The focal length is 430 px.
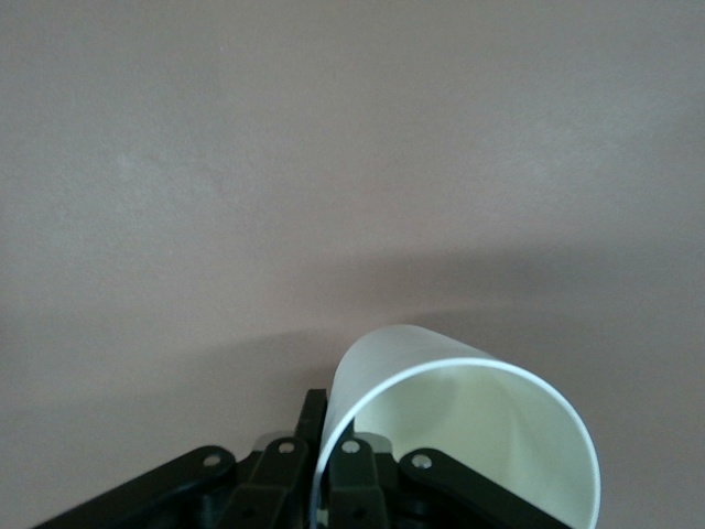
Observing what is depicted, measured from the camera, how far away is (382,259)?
9.78 inches

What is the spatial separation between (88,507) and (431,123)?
0.228 m

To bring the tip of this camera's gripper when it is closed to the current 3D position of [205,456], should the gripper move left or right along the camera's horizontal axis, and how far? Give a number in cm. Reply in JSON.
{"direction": "left", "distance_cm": 2.9}

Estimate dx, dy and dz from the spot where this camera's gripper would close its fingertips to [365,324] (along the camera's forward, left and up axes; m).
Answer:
(0.086, -0.016, 0.030)

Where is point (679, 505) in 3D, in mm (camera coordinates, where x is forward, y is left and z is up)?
(275, -209, -153)

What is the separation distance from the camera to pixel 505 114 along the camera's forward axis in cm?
24.8

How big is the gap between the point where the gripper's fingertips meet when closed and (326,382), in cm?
8.6

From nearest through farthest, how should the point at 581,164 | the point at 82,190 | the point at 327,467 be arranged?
1. the point at 327,467
2. the point at 82,190
3. the point at 581,164

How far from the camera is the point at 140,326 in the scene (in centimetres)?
24.0

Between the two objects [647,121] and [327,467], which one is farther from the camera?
[647,121]

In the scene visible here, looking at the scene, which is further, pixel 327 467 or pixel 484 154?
pixel 484 154

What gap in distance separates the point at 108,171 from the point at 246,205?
0.251ft

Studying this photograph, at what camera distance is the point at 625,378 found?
26.6 centimetres

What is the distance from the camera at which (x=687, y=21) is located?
0.828ft

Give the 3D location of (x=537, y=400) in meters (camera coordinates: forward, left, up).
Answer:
(0.144, -0.062, -0.045)

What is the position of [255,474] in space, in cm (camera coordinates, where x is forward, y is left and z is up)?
(10.4, 2.5, -5.0)

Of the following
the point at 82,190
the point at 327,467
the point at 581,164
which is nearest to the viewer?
the point at 327,467

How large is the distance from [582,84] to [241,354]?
255 millimetres

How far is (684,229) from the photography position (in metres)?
0.262

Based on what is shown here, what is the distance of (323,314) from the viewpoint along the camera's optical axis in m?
0.248

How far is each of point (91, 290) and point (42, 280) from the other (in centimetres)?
2.7

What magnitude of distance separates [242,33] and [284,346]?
0.577ft

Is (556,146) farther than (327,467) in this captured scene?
Yes

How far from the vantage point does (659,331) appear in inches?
10.46

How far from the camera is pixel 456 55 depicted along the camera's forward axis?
24.3cm

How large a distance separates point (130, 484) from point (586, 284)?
25.5 centimetres

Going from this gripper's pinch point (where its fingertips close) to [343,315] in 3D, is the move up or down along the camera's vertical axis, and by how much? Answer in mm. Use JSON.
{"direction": "up", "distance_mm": 35}
